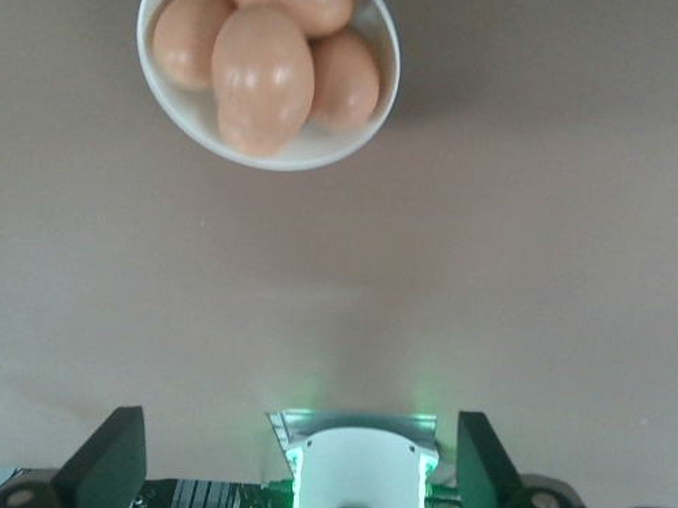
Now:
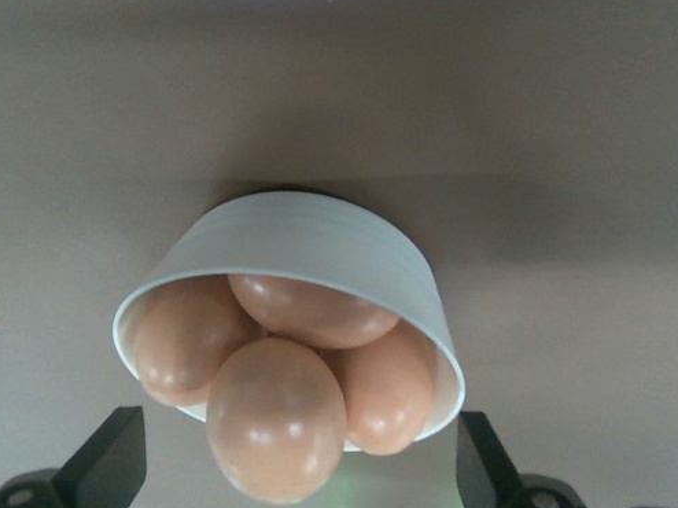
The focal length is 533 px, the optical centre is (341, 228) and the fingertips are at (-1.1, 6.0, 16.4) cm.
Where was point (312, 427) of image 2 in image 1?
[289, 81]
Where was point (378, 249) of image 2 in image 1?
out of view
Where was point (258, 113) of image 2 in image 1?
out of view
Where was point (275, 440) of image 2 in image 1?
[259, 84]
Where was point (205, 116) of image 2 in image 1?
out of view
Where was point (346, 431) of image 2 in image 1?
[313, 106]
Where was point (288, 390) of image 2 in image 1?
[274, 40]
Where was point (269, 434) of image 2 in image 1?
[255, 79]
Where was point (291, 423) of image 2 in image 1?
[274, 70]
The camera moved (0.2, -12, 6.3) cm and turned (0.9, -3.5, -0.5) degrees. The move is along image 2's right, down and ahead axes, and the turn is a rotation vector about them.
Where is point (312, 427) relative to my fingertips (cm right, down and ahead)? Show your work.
Same point in image 1: (289, 81)
Lens distortion: small
Without the rotation = (289, 81) rotated by (-0.9, 3.5, 0.5) degrees = (323, 90)
Shift in y = 90 - 427 = -337 px
Pixels from centre = 90 - 228 = -138 px
Depth = (focal length × move down - pixels from centre × move ahead) / shift = (533 × (-12) - (-138) × 6.3) / (-337) = (-6396 - (-869.4)) / (-337) = -5526.6 / (-337) = 16.4 cm
Right of the camera = (x - centre x) × depth / focal length = (312 - 341) × 16.4 / 533 = -0.9 cm
Down from the camera = (y - centre y) × depth / focal length = (427 - 228) × 16.4 / 533 = 6.1 cm
Offset = (right, down, depth) - fingertips = (-0.9, 6.1, 16.4) - (-1.1, 6.0, 16.4) = (0.2, 0.1, 0.0) cm
If I closed now, would that point be between the fingertips? yes
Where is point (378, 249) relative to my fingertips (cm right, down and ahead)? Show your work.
Same point in image 1: out of view, so can't triangulate
Depth ≈ 16.1 cm
Right of the camera = (x - centre x) × depth / focal length = (378 - 341) × 16.1 / 533 = 1.1 cm
Down from the camera = (y - centre y) × depth / focal length = (249 - 228) × 16.1 / 533 = 0.6 cm
Offset = (right, down, depth) - fingertips = (1.1, 0.6, 16.1) - (-1.1, 6.0, 16.4) = (2.2, -5.4, -0.3) cm
If I closed now, would that point be between the fingertips? no
